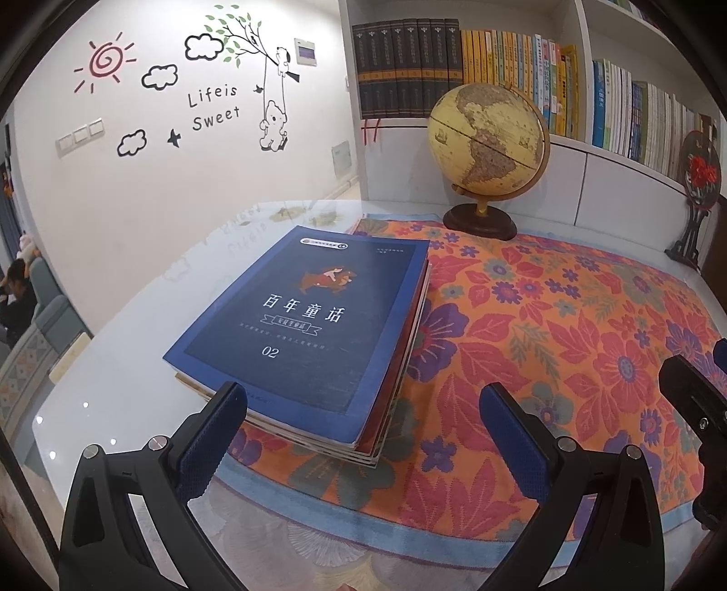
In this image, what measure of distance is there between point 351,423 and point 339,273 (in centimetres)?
14.8

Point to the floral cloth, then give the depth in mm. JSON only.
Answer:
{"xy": [568, 328], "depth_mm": 246}

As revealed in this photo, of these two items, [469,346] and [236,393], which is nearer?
[236,393]

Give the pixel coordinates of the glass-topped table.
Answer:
(114, 387)

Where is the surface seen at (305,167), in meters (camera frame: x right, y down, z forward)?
(-0.503, -1.225, 2.288)

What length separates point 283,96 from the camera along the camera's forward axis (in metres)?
1.729

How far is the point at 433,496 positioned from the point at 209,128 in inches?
71.87

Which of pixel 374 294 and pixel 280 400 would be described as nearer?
pixel 280 400

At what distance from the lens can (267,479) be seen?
0.541 ft

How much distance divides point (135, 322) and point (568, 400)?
576mm

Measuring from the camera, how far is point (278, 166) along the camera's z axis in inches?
76.00

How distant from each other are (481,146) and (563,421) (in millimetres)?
336

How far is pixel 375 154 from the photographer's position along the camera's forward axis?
539 millimetres

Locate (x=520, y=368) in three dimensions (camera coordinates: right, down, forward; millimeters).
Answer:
(146, 60, 220)

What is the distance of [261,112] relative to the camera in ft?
5.177

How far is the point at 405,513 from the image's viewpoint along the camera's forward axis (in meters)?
0.141

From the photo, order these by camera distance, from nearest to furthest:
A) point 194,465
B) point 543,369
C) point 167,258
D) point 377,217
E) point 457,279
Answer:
point 194,465, point 543,369, point 457,279, point 377,217, point 167,258

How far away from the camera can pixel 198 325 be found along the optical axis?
206 millimetres

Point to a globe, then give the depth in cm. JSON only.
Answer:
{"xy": [489, 146], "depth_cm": 30.1}

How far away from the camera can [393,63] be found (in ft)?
1.337
